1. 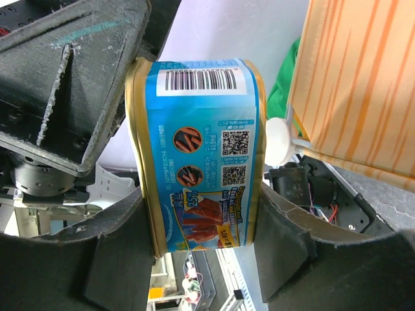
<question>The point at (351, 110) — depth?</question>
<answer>~133 mm</answer>
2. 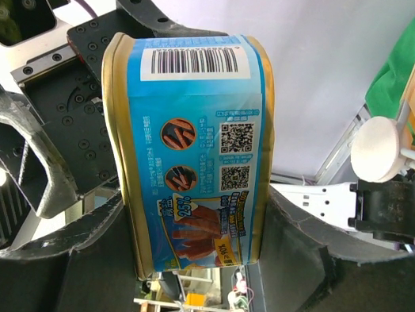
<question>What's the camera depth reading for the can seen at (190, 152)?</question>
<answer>~99 mm</answer>
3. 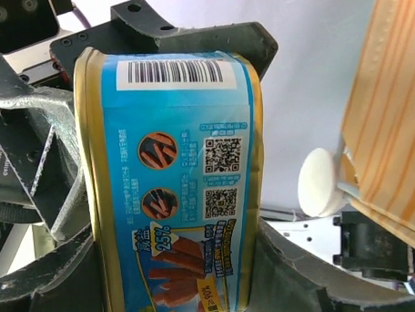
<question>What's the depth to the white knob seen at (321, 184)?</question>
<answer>~179 mm</answer>
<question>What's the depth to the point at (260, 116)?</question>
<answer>~101 mm</answer>
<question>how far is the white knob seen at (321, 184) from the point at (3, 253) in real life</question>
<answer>~3929 mm</answer>
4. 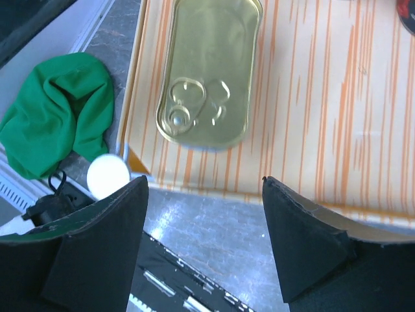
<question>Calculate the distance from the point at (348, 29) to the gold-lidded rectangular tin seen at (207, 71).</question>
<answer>~130 mm</answer>
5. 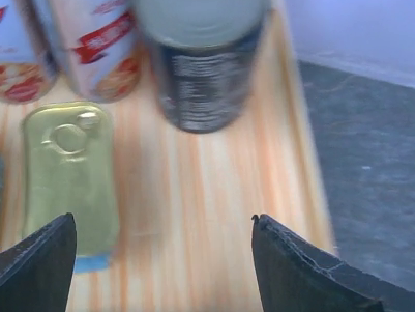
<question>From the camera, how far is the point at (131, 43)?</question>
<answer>~265 mm</answer>
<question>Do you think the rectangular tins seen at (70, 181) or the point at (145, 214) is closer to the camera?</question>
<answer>the rectangular tins seen at (70, 181)</answer>
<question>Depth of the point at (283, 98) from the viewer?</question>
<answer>~311 mm</answer>
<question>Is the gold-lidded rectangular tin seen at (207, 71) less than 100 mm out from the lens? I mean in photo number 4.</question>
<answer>no</answer>
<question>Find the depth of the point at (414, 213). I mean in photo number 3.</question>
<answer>~125 mm</answer>
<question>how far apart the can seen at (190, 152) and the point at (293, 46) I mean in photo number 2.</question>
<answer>~572 mm</answer>
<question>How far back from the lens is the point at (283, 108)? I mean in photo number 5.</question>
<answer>~309 mm</answer>
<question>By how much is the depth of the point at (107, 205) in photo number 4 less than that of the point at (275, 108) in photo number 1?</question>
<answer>523 mm</answer>
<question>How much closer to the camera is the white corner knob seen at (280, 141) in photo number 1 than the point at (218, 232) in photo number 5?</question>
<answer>94 mm</answer>
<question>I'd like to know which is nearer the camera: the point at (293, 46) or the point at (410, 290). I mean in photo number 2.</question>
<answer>the point at (410, 290)</answer>
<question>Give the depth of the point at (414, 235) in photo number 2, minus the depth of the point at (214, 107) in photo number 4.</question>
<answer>231 mm</answer>
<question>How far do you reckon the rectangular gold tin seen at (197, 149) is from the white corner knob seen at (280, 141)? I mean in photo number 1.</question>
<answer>~96 mm</answer>
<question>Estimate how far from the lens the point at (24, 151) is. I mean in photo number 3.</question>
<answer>~154 mm</answer>
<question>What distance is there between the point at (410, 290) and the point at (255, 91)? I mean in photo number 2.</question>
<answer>~65 mm</answer>
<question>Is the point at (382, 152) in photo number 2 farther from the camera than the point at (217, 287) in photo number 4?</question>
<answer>no</answer>
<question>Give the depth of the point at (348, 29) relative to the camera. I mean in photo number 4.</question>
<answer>~198 mm</answer>
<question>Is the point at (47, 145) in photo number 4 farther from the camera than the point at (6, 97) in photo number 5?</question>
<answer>yes</answer>
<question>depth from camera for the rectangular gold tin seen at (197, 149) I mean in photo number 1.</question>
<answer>~100 mm</answer>
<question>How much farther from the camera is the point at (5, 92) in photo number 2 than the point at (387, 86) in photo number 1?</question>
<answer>43 mm</answer>
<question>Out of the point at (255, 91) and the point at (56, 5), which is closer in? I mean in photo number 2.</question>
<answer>the point at (255, 91)</answer>
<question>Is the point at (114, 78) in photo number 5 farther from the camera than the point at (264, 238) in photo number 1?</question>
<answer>yes</answer>
